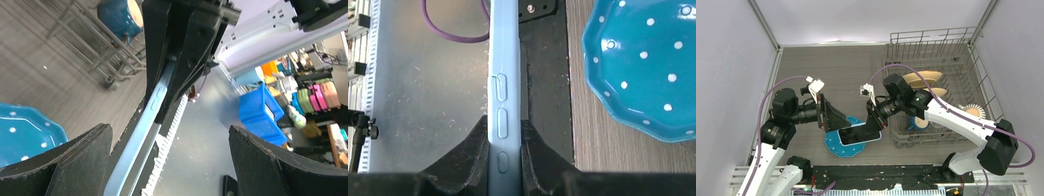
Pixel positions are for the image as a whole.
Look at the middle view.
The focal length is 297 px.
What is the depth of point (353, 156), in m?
0.616
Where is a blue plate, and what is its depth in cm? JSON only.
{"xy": [677, 59], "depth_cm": 28.8}
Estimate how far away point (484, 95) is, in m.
0.446
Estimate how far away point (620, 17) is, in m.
0.327
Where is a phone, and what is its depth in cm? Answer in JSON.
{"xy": [503, 59], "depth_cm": 11.9}
